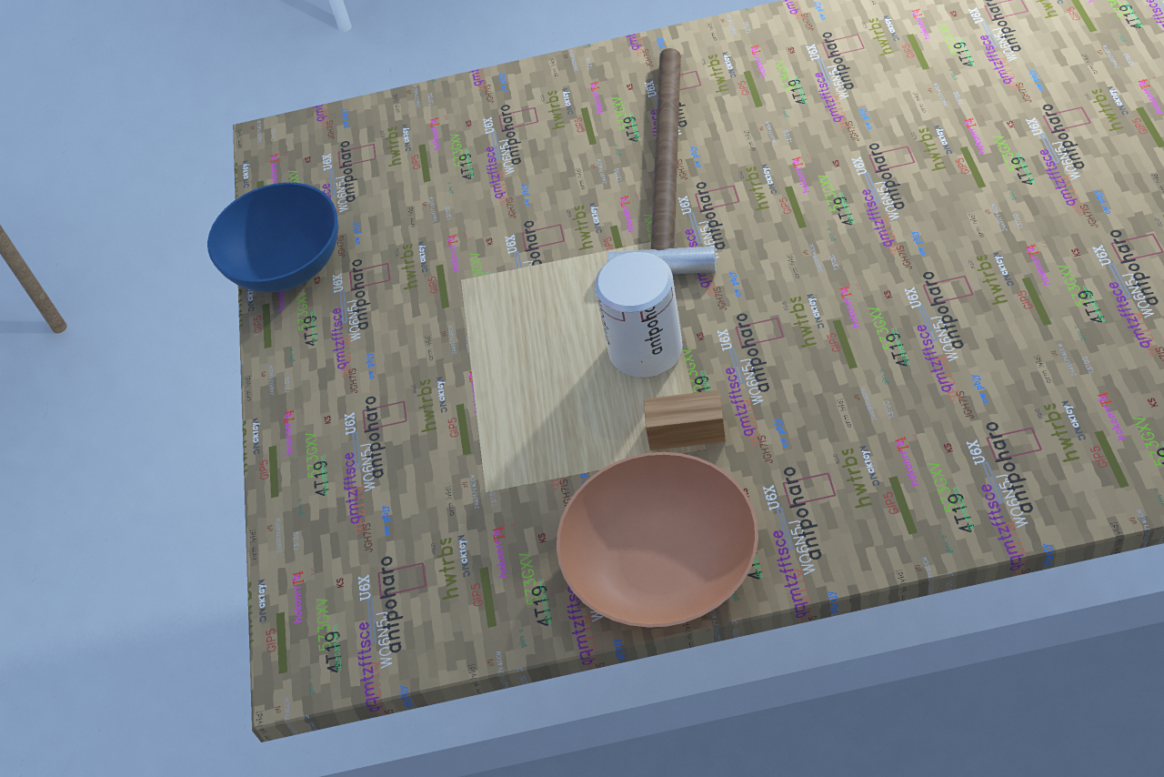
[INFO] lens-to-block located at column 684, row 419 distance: 1.38 m
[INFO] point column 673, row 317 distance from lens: 1.42 m
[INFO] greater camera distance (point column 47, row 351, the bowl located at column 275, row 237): Point column 47, row 351
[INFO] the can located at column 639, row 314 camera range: 1.38 m
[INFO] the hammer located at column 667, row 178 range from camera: 1.59 m
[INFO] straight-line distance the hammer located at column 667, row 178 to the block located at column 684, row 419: 0.33 m
